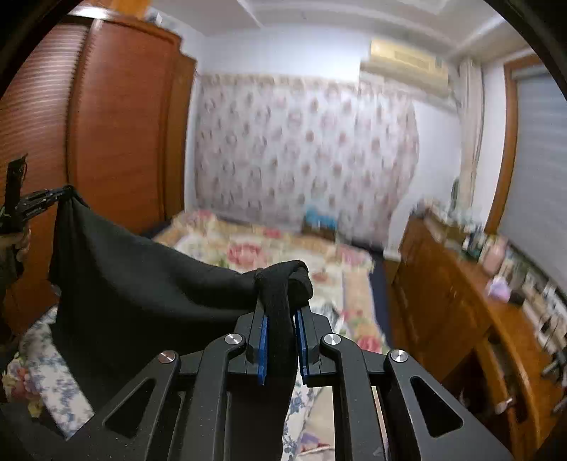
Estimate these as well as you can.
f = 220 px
Q: What's the depth of pixel (x=452, y=191) in this frame?
A: 1.68 m
Q: Checking: how far is pixel (x=142, y=152) from my camera right now?
A: 1.04 m
Q: how far pixel (x=241, y=267) from pixel (x=225, y=198)
A: 1.44 m
Q: Measure how far pixel (x=382, y=237) and pixel (x=393, y=133) are from each other.
A: 1.02 m
Q: What's the camera-distance offset of pixel (x=382, y=237) beyond pixel (x=241, y=267)?
A: 1.01 m
Q: Checking: how far is pixel (x=452, y=191) from pixel (x=211, y=193)?
A: 2.56 m
